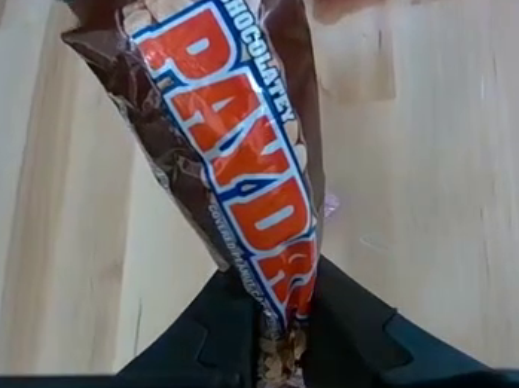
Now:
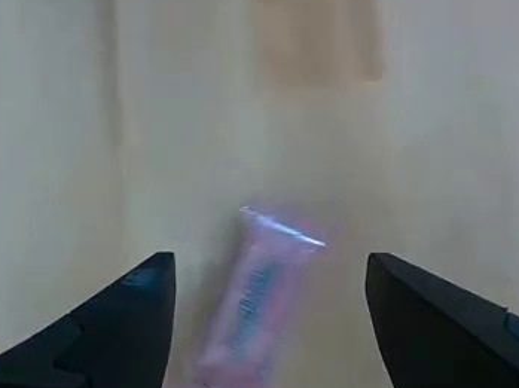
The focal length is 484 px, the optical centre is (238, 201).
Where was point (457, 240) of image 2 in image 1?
[427, 218]
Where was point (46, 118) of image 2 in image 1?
hidden
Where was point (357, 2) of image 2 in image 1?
[369, 58]
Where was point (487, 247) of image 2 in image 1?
[450, 224]
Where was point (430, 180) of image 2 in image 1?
[411, 177]
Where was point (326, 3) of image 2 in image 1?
[348, 61]
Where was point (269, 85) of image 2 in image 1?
hidden
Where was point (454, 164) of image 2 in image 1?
[430, 166]
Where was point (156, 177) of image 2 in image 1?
hidden
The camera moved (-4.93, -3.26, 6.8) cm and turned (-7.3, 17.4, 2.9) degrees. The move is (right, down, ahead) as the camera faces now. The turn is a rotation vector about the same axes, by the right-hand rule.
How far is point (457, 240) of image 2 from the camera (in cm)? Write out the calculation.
Match in image 1: (427, 218)
Lens distortion: small
Without the rotation = (427, 218) rotated by (7.3, -17.4, -2.9) degrees = (271, 151)
Parallax in x = 271 - 457 = -186 px
Pixels from centre = 271 - 238 = 33 px
Depth = (focal length * move right - pixels from centre * move ahead) / parallax = (484 * (-4.93) - 33 * 6.8) / (-186) = (-2386.12 - 224.4) / (-186) = -2610.52 / (-186) = 14.0 cm
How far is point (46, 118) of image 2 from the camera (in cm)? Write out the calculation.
Match in image 1: hidden, so can't triangulate
Estimated depth: about 15.4 cm
